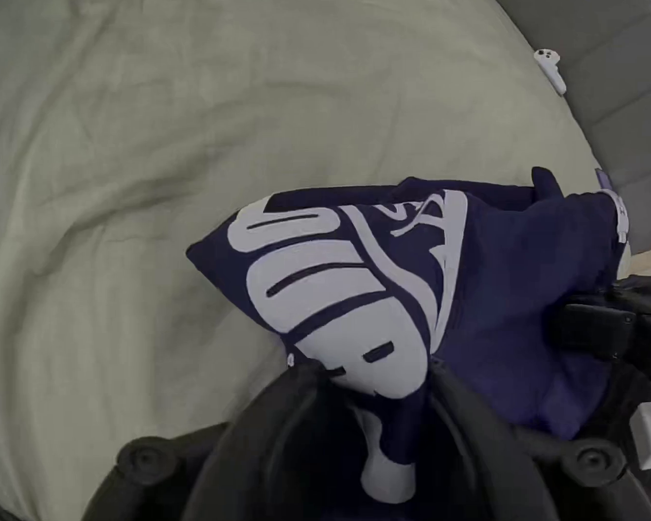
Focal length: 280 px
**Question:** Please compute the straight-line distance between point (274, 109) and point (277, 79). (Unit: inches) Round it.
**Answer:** 1 inch

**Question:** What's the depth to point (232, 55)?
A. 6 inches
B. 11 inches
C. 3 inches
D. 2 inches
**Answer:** A. 6 inches

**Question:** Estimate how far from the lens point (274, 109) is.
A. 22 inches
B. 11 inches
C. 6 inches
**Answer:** C. 6 inches

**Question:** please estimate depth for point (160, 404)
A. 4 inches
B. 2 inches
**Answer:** A. 4 inches

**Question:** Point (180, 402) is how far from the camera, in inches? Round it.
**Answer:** 4 inches

